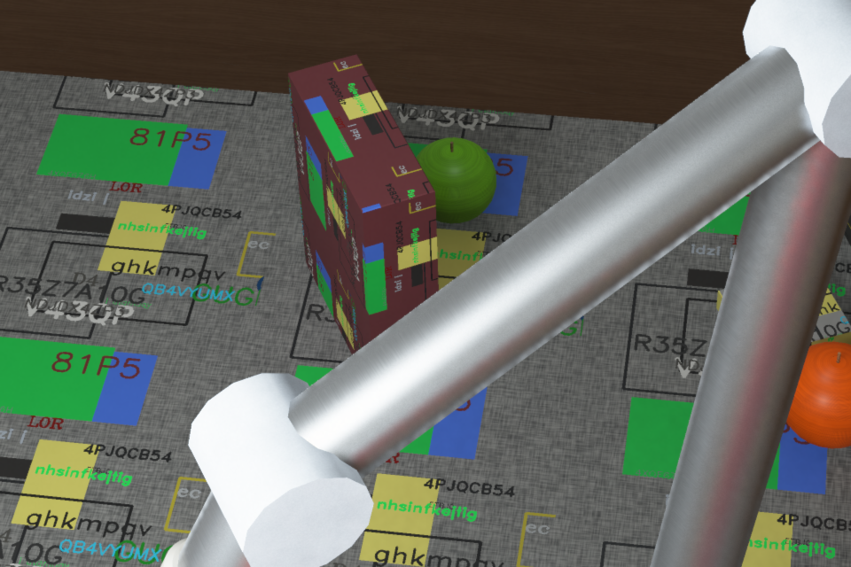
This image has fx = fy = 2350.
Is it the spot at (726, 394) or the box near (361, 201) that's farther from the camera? The box near (361, 201)
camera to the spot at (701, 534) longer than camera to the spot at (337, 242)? No
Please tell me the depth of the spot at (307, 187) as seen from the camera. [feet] 6 feet
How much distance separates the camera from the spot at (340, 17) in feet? 11 feet
